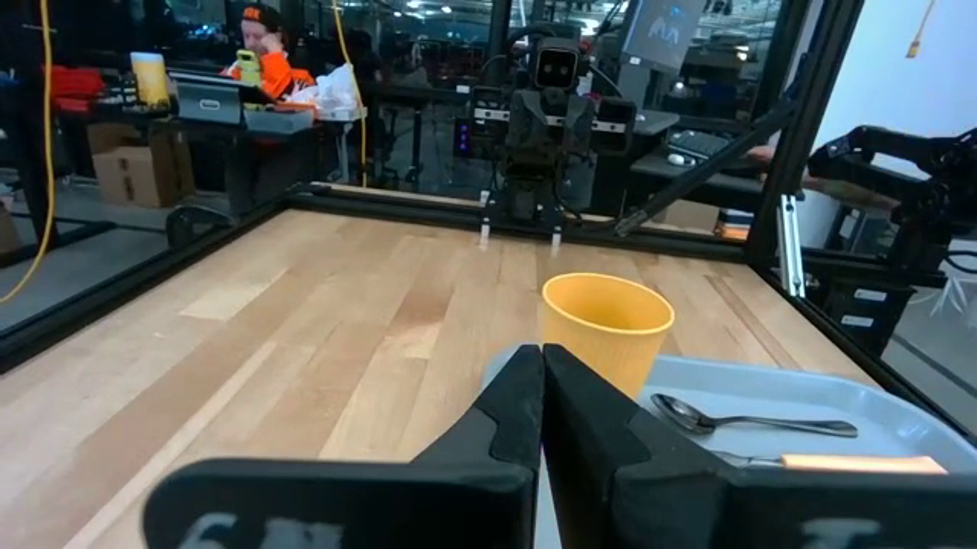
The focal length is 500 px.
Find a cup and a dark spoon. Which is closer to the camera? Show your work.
Cup: pixel (622, 340), depth ≈ 27.8 cm
Dark spoon: pixel (680, 410), depth ≈ 37.0 cm
Compare the depths: 27.8 < 37.0
Answer: cup
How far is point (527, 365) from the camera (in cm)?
9.2
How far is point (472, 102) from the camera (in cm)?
56.4
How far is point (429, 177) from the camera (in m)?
3.528
